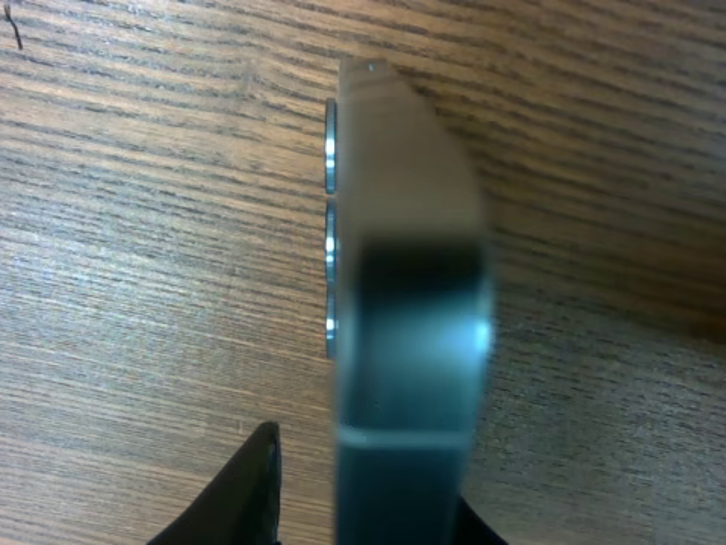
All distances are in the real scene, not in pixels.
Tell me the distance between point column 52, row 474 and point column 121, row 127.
About 107 mm.
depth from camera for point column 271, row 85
About 85 mm.
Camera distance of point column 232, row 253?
About 100 mm.
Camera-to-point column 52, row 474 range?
About 136 mm.
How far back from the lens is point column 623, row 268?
About 100 mm.
